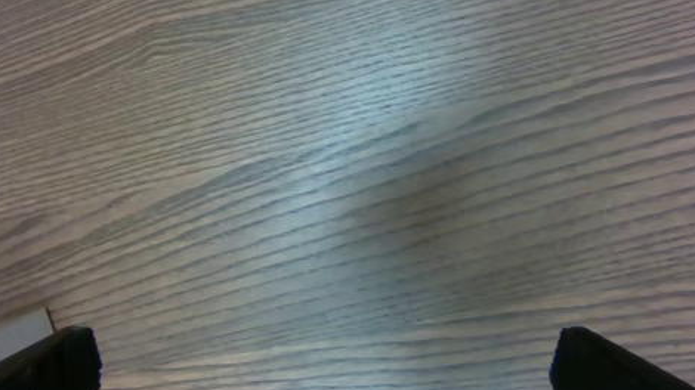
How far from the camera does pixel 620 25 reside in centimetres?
26.6

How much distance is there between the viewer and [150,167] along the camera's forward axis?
0.30 metres

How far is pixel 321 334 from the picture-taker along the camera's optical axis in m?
0.31

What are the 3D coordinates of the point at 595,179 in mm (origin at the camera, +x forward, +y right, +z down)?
(278, 139, -9)

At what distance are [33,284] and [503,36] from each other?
349mm

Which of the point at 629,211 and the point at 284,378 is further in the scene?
the point at 284,378

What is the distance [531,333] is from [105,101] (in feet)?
0.99

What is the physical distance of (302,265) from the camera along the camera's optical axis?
0.30 meters

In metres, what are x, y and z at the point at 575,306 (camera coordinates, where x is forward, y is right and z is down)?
(0.288, 0.132, 0.065)

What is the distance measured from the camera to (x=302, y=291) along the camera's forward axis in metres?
0.30

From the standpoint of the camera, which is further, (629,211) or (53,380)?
(629,211)

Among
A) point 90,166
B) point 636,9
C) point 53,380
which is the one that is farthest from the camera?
point 90,166

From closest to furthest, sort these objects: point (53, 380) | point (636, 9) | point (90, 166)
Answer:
point (53, 380), point (636, 9), point (90, 166)

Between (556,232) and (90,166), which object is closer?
(556,232)

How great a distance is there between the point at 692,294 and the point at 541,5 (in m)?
0.18

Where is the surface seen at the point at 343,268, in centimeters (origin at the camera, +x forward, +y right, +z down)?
(30.0, -0.3, 4.5)

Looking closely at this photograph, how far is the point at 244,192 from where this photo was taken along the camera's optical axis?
30.1 cm

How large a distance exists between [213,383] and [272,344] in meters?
0.05

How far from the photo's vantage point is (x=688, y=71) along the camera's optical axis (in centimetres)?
26.6

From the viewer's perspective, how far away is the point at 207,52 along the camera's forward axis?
0.957ft

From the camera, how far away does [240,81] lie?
0.958 ft

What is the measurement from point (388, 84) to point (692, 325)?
0.22 meters

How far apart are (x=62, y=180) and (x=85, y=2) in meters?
0.12
